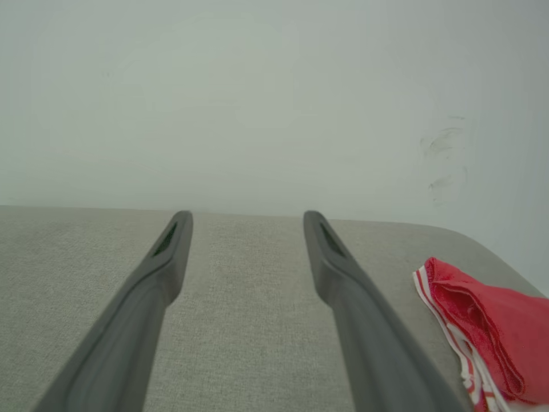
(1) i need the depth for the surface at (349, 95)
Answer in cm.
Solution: 59.6 cm
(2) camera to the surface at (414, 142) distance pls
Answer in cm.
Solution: 63.1 cm
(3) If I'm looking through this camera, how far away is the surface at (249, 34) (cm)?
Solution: 55.5 cm
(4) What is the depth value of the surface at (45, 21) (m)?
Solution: 0.547 m
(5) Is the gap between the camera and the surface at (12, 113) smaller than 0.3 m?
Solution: no
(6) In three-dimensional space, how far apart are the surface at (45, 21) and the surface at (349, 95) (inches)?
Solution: 27.1 in
